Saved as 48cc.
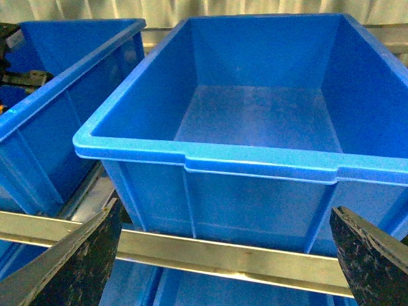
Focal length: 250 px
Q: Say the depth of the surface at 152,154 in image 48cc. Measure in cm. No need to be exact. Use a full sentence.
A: From where the picture was taken, the surface at 152,154 in image 48cc is about 21cm away.
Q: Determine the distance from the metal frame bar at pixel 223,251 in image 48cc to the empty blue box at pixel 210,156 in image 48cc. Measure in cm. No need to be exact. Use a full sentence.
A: Between the metal frame bar at pixel 223,251 in image 48cc and the empty blue box at pixel 210,156 in image 48cc, the distance is 16cm.
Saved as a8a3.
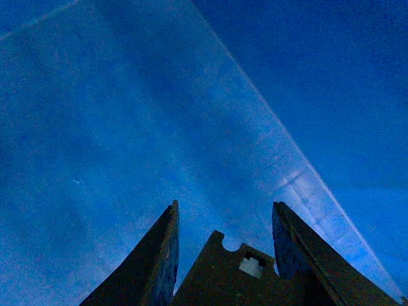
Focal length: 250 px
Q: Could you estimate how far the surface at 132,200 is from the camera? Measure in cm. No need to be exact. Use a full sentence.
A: The distance from the camera to the surface at 132,200 is 20cm.
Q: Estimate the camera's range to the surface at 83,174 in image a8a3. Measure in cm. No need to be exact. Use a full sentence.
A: The estimated depth of the surface at 83,174 in image a8a3 from the camera is 21cm.
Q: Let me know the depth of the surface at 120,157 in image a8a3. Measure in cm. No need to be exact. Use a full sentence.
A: Looking through the camera, the surface at 120,157 in image a8a3 is about 21cm away.
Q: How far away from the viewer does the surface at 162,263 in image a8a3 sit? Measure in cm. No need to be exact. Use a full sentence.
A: The photo places the surface at 162,263 in image a8a3 at a depth of 7cm.
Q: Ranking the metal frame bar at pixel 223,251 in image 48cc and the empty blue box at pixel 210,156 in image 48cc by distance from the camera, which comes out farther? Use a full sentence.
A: Between the metal frame bar at pixel 223,251 in image 48cc and the empty blue box at pixel 210,156 in image 48cc, the more distant from the lens is the metal frame bar.
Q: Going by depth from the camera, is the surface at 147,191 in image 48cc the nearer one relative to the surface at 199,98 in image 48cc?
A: yes
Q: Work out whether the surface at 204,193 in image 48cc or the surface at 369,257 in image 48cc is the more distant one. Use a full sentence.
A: Given the surface at 204,193 in image 48cc and the surface at 369,257 in image 48cc, the farther one from the lens is the surface at 204,193 in image 48cc.
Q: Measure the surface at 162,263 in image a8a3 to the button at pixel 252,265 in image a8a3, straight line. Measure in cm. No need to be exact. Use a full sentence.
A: Taking depth into account, the surface at 162,263 in image a8a3 and the button at pixel 252,265 in image a8a3 are 3cm apart.
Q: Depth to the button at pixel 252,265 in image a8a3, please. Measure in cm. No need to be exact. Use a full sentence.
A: From the lens, the button at pixel 252,265 in image a8a3 is about 8cm away.
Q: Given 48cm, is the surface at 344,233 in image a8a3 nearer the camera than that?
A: yes
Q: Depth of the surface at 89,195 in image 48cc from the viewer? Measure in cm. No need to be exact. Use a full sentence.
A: From where the picture was taken, the surface at 89,195 in image 48cc is about 40cm away.
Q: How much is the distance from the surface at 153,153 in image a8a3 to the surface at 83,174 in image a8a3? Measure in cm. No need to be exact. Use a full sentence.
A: The straight-line distance between the surface at 153,153 in image a8a3 and the surface at 83,174 in image a8a3 is 6cm.
